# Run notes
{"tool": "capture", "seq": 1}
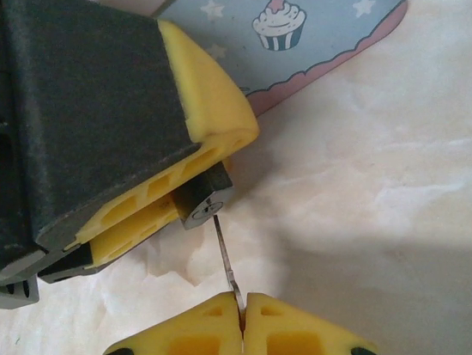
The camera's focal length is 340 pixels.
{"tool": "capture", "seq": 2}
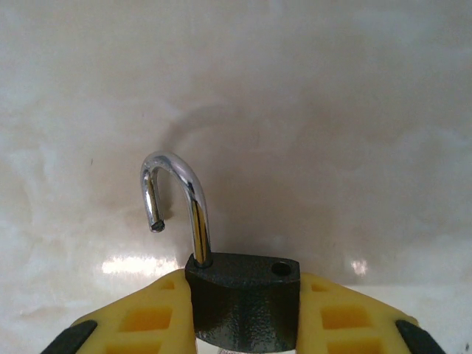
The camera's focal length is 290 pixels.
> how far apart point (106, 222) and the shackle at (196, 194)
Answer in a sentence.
In the real scene, point (106, 222) and the shackle at (196, 194) are separated by 4.0 cm, point to point.
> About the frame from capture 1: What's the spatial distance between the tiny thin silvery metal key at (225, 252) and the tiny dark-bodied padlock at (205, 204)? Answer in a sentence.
From the tiny thin silvery metal key at (225, 252) to the tiny dark-bodied padlock at (205, 204) it is 2.8 cm.
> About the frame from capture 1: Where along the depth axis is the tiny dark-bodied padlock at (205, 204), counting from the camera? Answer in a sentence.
The estimated depth of the tiny dark-bodied padlock at (205, 204) from the camera is 10.5 cm.
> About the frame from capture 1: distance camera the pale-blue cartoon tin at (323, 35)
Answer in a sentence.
The pale-blue cartoon tin at (323, 35) appears at a camera distance of 11.7 cm.
